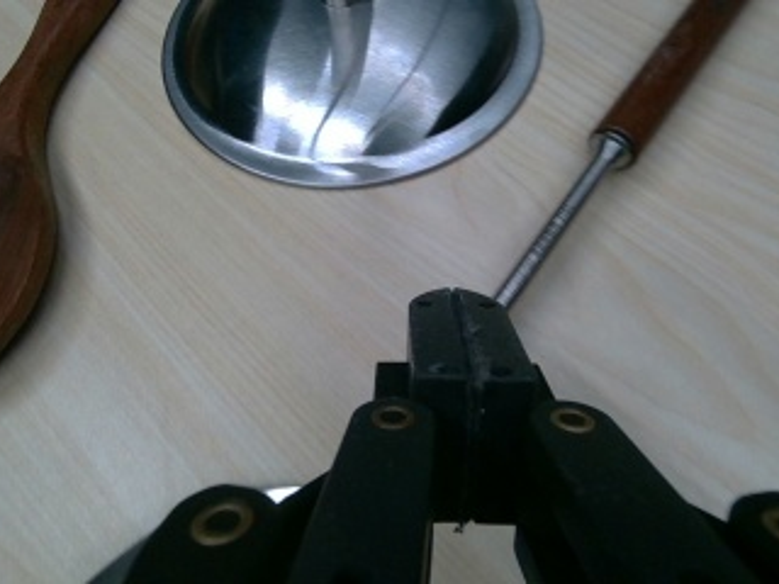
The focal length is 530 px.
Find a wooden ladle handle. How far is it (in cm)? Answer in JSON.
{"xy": [643, 103], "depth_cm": 17.7}
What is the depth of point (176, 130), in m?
0.195
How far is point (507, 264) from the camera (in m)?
0.167
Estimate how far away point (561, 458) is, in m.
0.063
